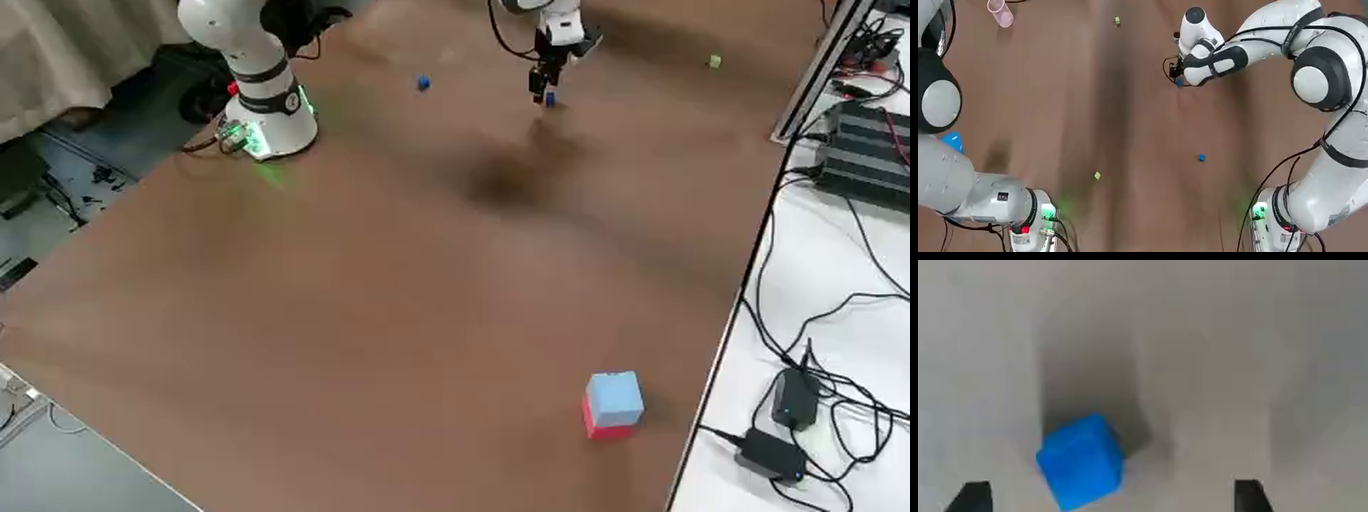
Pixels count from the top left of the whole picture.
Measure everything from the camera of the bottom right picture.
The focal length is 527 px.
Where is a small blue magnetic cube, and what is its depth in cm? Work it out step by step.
Position in the image: (1080, 462)
Edge pixels: (1045, 480), (1118, 443)
Apparent size = √((1118 - 1045)² + (480 - 443)²) = 82 px
Physical size ≈ 2.5 cm
Distance = focal length · physical size / apparent size = 527 · 2.5 / 82 = 16.1 cm
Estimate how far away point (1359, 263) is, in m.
0.165
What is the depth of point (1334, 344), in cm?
16.9
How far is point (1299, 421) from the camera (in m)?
0.172
